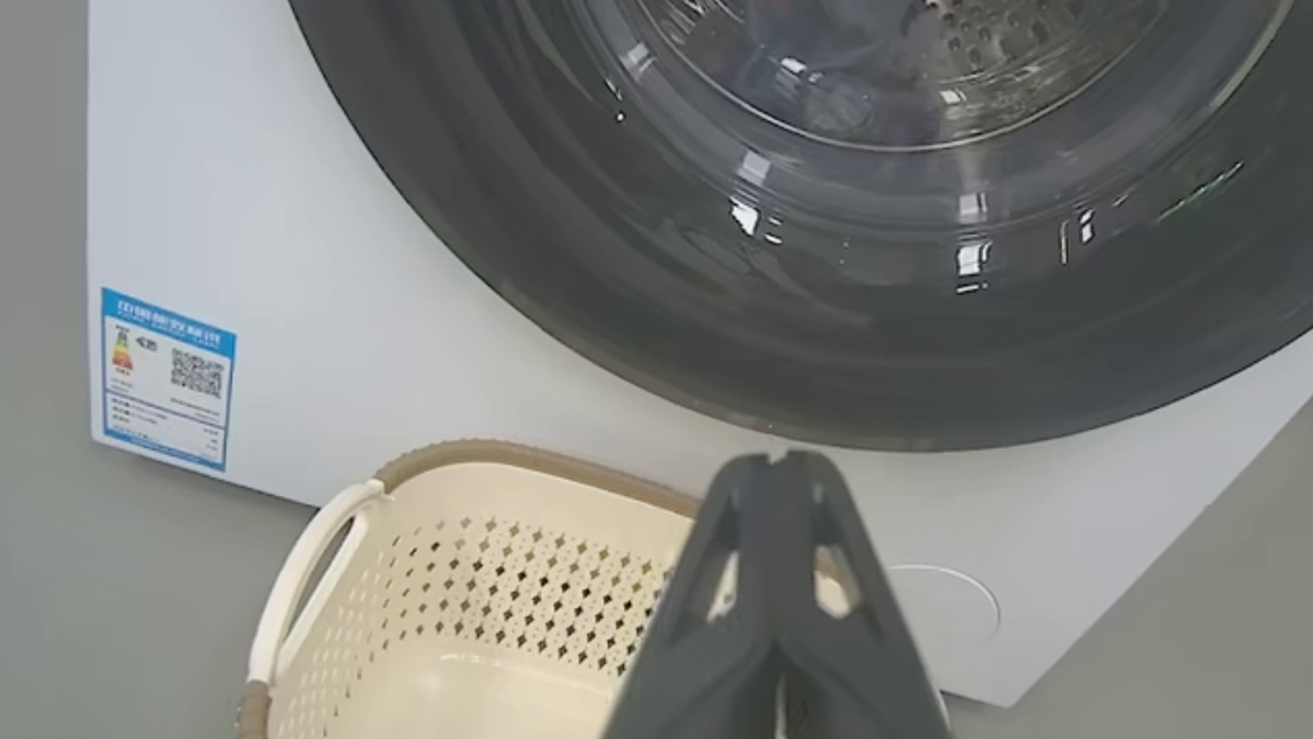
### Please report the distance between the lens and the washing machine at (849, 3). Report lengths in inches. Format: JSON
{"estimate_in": 16.8}

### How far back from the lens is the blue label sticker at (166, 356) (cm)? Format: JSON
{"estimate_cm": 51.4}

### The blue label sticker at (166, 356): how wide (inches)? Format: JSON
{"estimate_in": 2.7}

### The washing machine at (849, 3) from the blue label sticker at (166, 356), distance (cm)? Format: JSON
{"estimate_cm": 38.9}

